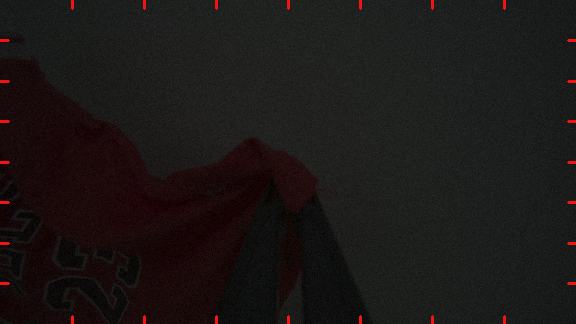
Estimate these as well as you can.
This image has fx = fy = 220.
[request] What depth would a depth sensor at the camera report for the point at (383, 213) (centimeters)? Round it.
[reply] Looks like 27 centimetres.
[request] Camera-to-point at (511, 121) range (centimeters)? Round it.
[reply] It's about 28 centimetres away.
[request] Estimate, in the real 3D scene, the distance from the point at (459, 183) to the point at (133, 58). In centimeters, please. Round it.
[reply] roughly 46 centimetres
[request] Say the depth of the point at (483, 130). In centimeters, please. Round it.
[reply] The depth is 29 centimetres.
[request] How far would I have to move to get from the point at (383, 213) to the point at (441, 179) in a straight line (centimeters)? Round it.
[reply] I get 10 centimetres.
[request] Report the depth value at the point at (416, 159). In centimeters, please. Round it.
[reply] Looks like 31 centimetres.
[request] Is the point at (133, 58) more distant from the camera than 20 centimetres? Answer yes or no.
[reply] yes
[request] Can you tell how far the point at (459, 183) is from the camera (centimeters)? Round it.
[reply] Around 29 centimetres.
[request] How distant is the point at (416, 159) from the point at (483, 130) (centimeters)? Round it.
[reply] It comes to 10 centimetres.
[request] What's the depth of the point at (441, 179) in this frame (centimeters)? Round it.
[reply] Roughly 30 centimetres.
